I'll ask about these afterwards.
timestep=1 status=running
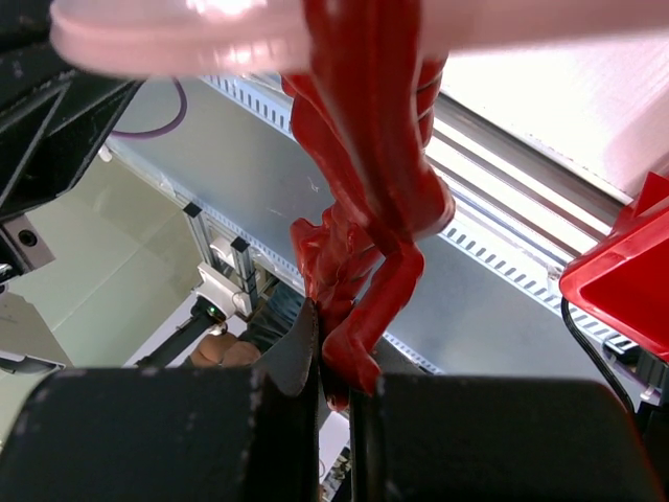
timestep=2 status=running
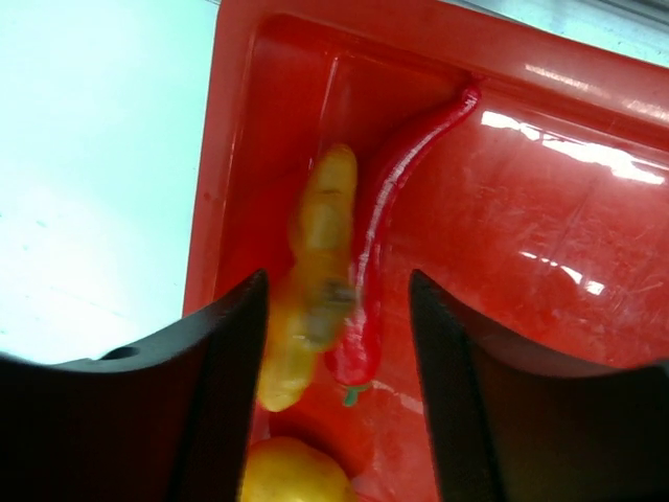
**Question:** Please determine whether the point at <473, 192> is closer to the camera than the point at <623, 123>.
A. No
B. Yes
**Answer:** A

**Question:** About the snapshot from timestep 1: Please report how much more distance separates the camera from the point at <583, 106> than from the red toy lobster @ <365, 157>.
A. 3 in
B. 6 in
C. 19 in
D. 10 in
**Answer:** B

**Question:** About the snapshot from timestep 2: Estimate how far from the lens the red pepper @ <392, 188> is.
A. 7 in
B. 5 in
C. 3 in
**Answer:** A

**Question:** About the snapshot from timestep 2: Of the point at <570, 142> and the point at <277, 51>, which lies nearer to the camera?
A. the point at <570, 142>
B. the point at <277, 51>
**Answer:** B

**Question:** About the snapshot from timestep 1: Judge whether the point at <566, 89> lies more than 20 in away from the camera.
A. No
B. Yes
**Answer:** A

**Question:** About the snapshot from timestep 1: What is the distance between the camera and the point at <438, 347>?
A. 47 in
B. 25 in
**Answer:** B

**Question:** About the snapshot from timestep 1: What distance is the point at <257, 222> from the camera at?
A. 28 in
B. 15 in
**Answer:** A

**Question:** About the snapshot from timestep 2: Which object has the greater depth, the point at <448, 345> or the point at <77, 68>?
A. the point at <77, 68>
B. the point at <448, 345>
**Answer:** A

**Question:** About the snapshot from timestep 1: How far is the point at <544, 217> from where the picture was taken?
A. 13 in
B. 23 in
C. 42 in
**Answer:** A

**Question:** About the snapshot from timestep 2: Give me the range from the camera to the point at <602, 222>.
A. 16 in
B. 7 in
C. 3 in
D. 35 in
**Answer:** B

